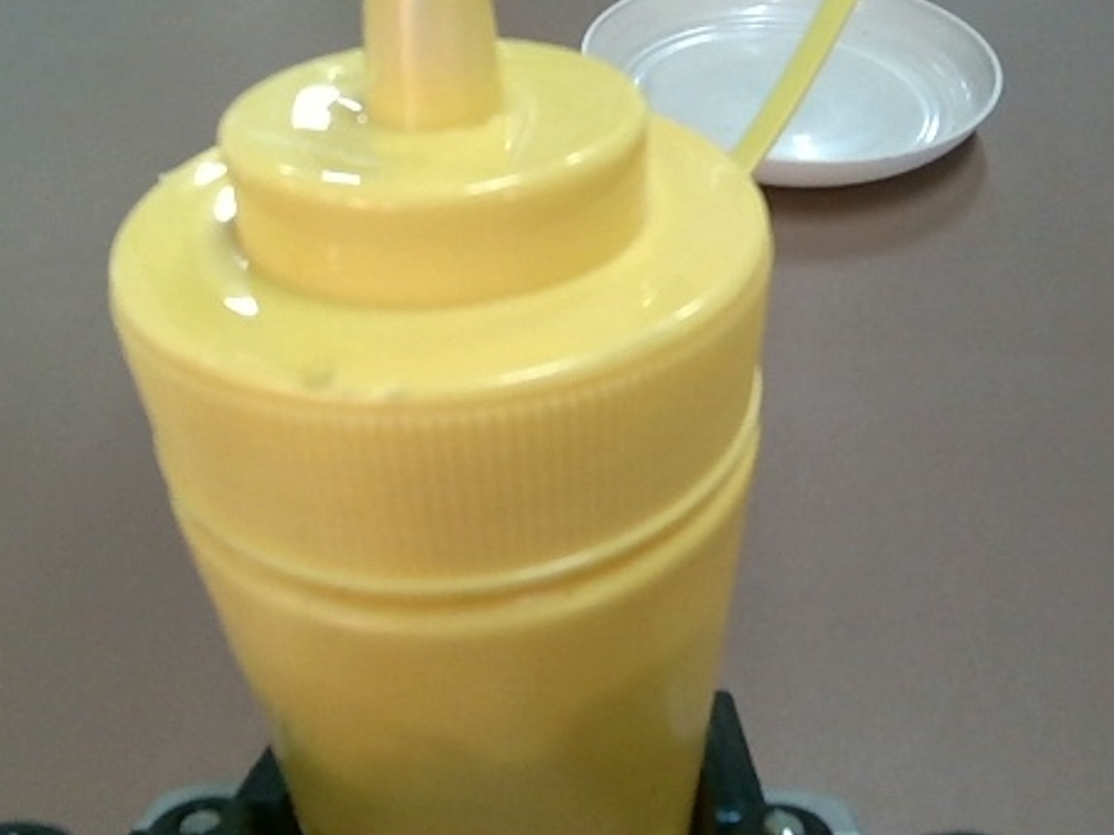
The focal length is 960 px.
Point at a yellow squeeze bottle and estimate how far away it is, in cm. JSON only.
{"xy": [442, 316], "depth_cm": 6.1}
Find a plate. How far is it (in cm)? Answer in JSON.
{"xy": [908, 82], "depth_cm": 47.0}
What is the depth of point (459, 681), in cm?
7.3
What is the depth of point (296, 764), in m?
0.094
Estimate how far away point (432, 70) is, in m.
0.064
